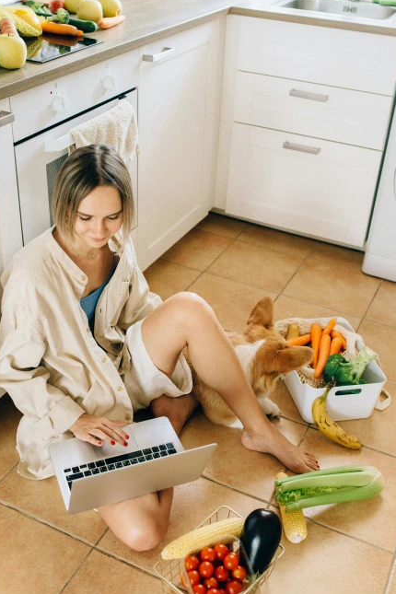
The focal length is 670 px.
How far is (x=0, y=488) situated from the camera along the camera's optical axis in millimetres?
1626

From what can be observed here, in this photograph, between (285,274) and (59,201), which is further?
(285,274)

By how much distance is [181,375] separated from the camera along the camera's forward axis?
177cm

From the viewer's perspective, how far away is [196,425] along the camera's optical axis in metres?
1.86

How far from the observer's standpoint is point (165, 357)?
1672 mm

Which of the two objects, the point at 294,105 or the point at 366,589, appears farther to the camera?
the point at 294,105

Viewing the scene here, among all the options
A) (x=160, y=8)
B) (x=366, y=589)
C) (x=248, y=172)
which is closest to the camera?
(x=366, y=589)

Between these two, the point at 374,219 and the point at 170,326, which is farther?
the point at 374,219

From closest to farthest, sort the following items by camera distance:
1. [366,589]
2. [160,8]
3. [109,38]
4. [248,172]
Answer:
[366,589] < [109,38] < [160,8] < [248,172]

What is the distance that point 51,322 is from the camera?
1519 millimetres

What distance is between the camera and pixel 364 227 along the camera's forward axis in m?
2.56

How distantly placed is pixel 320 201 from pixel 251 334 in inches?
37.5

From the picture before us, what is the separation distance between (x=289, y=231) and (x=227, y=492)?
1.43 m

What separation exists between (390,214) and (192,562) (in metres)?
1.52

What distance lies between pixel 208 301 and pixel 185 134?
61 cm

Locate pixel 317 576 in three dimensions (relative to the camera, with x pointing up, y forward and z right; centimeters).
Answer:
(-61, 148, 26)

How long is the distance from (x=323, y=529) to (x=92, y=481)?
1.98 feet

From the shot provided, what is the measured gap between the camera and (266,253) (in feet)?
8.86

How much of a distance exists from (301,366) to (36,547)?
765mm

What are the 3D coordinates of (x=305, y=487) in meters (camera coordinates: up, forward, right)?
(-0.45, 1.59, 0.25)

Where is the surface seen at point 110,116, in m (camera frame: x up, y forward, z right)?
(0.48, 1.76, -0.23)

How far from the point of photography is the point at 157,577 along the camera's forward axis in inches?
56.9

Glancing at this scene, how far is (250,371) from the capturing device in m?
1.78
